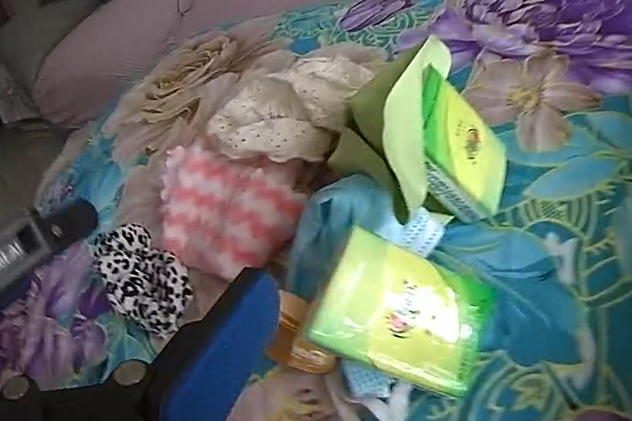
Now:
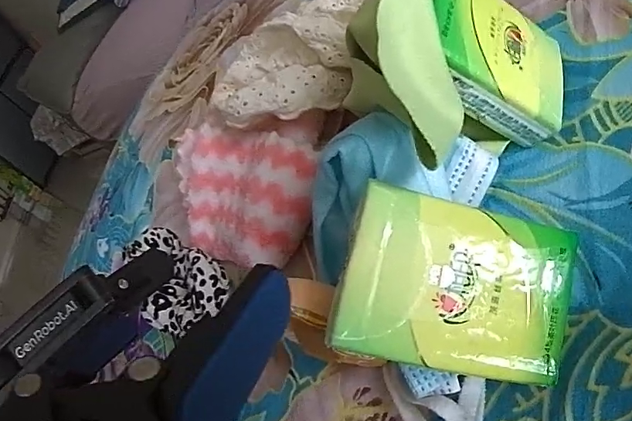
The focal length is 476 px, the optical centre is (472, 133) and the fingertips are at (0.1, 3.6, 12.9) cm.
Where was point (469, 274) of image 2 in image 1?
[415, 304]
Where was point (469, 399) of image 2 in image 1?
[395, 404]
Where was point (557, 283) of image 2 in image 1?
[475, 325]
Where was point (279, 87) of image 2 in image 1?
[274, 133]
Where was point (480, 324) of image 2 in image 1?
[418, 341]
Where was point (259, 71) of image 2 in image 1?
[254, 114]
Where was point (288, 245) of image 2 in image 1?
[257, 263]
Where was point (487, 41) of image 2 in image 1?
[452, 138]
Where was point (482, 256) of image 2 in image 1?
[425, 294]
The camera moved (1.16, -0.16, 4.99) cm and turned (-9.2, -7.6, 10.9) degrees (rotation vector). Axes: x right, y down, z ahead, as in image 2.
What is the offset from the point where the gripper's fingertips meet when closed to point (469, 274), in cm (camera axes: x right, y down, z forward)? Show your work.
In image 1: (415, 304)
Lens distortion: too large to triangulate
Estimated depth ~ 11.7 cm
Right of the camera = (x - centre x) * depth / focal length = (469 - 472) * 11.7 / 476 = -0.1 cm
Down from the camera = (y - centre y) * depth / focal length = (274 - 133) * 11.7 / 476 = 3.5 cm
Offset = (right, down, depth) - fingertips = (-0.1, 3.5, 11.7) - (0.1, 3.6, 12.9) = (-0.2, -0.1, -1.2) cm
Between the fingers? yes
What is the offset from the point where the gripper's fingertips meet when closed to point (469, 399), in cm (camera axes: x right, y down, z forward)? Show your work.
In image 1: (395, 404)
Lens distortion: too large to triangulate
Estimated depth ~ 13.0 cm
Right of the camera ~ -0.1 cm
Down from the camera ~ 8.2 cm
Offset = (right, down, depth) - fingertips = (-0.1, 8.2, 13.0) - (0.1, 3.6, 12.9) = (-0.2, 4.6, 0.1) cm
Between the fingers? no
